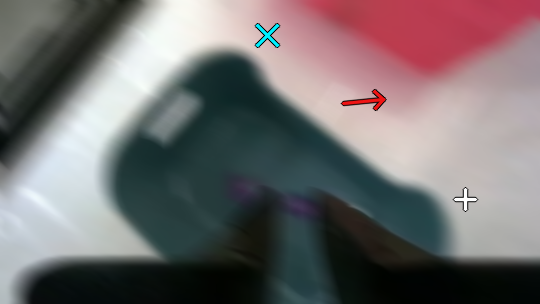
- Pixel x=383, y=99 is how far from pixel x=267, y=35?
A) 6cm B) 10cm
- B
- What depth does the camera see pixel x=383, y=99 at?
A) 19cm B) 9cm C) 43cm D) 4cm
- A
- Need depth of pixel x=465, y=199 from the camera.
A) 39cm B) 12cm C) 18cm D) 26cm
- C
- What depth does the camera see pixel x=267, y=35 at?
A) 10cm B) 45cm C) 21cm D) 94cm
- C
